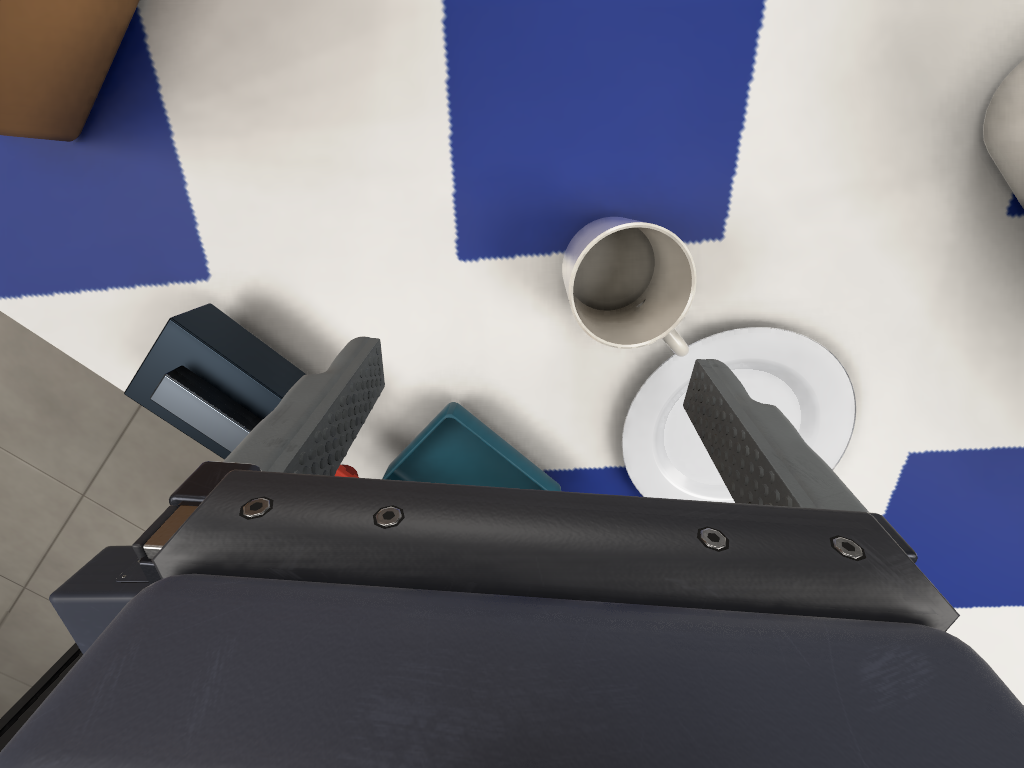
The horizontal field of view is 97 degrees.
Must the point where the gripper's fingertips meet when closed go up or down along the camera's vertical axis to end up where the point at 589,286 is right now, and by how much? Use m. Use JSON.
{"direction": "up", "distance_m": 0.081}

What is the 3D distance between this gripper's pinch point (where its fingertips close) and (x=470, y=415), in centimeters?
27.5

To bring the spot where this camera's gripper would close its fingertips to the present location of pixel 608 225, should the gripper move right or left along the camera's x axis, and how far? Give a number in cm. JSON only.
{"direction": "right", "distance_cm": 5.8}

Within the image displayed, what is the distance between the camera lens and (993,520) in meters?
0.491

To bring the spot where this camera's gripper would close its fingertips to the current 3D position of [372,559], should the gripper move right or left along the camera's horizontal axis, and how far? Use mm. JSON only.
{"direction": "left", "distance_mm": 28}

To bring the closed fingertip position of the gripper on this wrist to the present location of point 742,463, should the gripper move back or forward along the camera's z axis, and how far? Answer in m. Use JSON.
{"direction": "back", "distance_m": 0.043}

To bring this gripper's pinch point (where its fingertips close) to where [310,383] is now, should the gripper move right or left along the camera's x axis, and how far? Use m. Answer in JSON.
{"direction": "left", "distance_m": 0.066}

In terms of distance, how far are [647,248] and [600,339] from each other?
11.4 cm

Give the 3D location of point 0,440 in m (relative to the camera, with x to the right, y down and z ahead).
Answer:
(-1.647, 0.182, 1.452)

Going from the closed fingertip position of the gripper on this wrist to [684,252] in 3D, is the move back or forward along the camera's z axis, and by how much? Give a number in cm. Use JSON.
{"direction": "forward", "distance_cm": 13.3}

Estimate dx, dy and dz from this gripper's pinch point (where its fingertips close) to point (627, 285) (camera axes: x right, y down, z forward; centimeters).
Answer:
(9.3, -8.2, 23.1)

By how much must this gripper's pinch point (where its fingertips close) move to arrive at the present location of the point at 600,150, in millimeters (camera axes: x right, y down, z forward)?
(62, -181, 195)

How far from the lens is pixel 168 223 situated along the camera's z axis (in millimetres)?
391

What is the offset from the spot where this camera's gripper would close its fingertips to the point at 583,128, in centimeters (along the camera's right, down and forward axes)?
(4.7, -19.6, 18.9)

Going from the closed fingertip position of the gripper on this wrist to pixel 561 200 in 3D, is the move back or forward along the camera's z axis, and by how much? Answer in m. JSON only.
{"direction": "forward", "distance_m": 0.211}

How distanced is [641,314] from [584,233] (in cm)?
8.0

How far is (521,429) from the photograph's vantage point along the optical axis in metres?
0.463

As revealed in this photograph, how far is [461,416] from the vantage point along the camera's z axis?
0.417 meters

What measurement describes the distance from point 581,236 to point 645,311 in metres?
0.080

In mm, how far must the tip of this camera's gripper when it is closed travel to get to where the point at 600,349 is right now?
274
